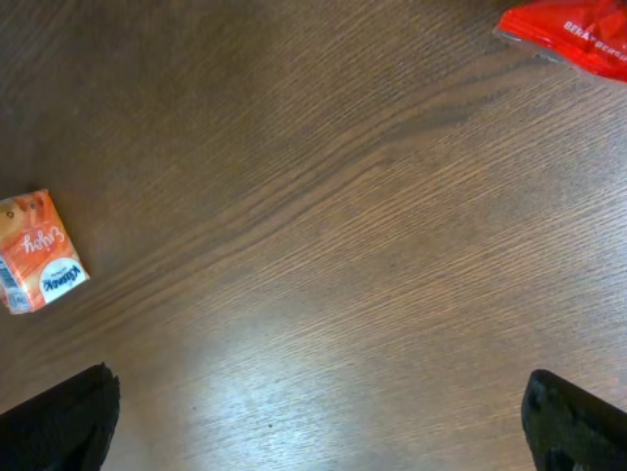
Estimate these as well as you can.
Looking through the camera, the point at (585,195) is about 20.9 centimetres away.
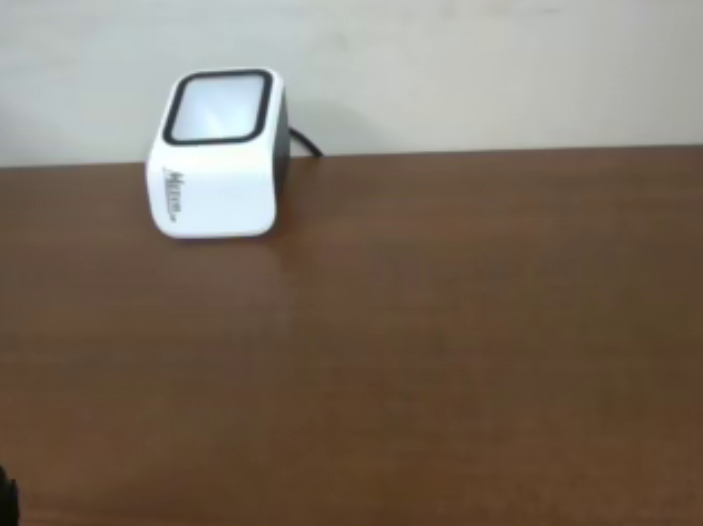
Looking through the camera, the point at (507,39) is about 57.1 centimetres away.
